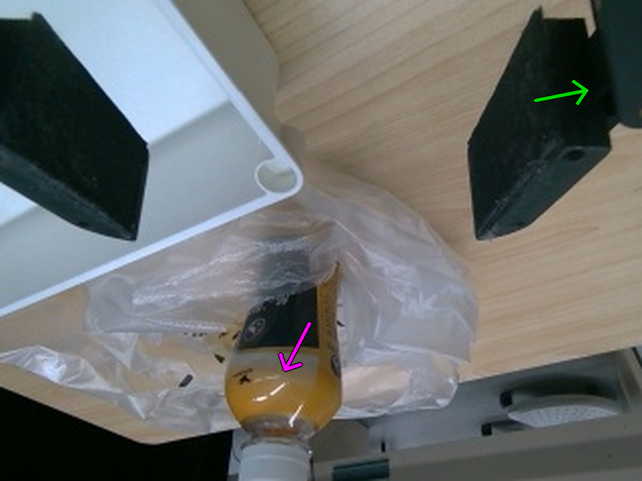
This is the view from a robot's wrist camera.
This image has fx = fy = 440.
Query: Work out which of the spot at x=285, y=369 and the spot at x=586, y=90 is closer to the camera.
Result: The spot at x=586, y=90
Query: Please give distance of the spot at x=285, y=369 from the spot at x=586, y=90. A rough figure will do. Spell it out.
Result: One hundred sixty-eight millimetres
